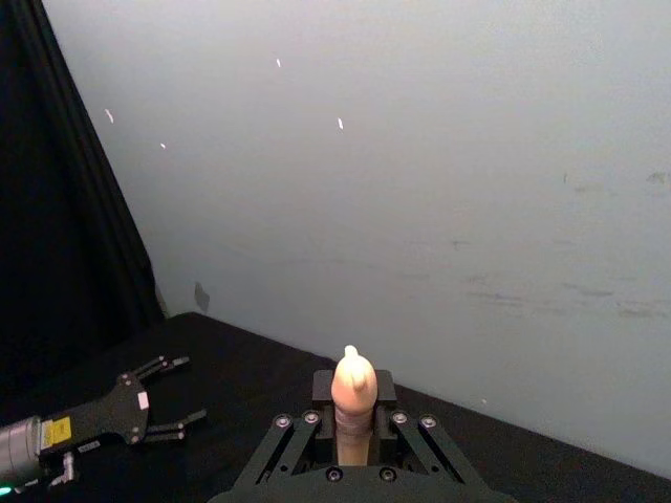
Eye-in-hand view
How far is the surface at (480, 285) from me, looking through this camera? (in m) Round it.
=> Depth: 0.44 metres.
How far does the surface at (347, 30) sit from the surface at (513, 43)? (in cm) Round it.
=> About 17 centimetres.
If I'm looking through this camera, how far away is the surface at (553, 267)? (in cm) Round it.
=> Estimated at 38 centimetres.
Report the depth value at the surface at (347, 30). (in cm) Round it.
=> Roughly 43 centimetres.
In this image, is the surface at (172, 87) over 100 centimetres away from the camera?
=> no
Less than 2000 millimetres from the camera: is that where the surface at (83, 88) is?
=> yes
